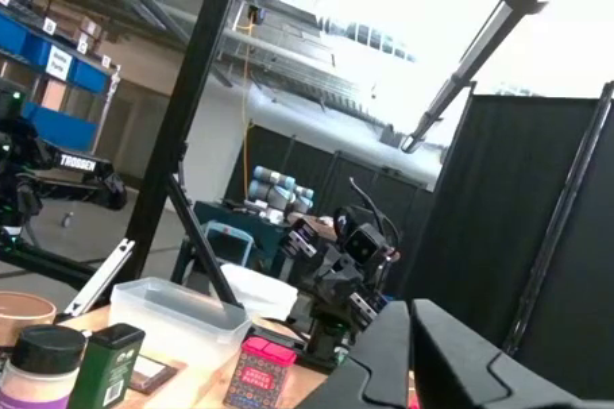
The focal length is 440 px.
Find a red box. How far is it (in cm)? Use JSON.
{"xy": [266, 359], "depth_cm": 53.2}
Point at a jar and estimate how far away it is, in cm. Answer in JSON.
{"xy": [41, 371], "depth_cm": 31.8}
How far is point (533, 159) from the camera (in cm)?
147.7
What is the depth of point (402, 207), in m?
4.129
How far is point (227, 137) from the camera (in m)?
5.066
